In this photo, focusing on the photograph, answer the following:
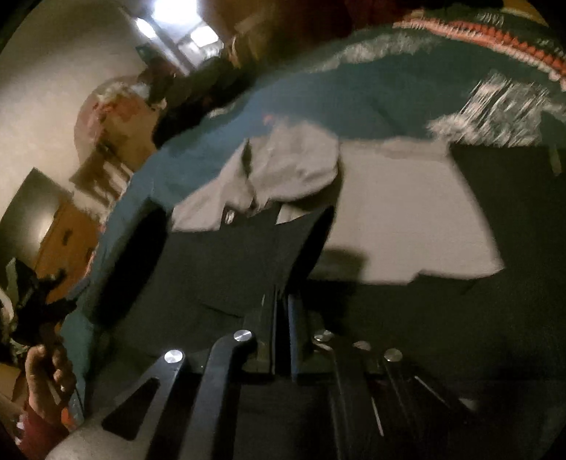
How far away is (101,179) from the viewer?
1.278m

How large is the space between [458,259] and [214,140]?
47.9cm

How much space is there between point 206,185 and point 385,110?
0.250m

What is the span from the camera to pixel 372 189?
16.0cm

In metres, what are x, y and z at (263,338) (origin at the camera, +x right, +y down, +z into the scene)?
(-0.007, 0.039, 0.074)

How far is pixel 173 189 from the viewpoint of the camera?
0.391m

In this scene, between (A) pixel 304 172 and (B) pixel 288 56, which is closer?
(A) pixel 304 172

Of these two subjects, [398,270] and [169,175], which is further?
[169,175]

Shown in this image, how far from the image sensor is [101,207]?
1.259 m

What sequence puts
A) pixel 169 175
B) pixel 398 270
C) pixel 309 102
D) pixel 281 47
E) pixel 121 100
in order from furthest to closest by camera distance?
pixel 121 100
pixel 281 47
pixel 169 175
pixel 309 102
pixel 398 270

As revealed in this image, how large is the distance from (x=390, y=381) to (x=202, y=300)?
161 mm

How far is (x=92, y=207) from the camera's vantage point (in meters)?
1.203

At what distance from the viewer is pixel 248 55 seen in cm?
68.3

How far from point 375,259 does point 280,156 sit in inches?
6.68

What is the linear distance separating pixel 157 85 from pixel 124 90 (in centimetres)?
37.7

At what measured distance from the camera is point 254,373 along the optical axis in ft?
0.191

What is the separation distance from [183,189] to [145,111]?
1.605m

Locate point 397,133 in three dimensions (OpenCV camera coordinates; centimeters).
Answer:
(11.1, -9.4, 18.4)

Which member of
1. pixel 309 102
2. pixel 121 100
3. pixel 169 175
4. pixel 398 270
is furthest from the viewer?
pixel 121 100

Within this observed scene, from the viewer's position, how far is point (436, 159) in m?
0.143

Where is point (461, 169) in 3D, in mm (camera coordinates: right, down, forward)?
(133, -47, 125)

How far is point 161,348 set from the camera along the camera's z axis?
0.163m

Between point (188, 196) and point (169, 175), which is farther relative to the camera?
point (169, 175)
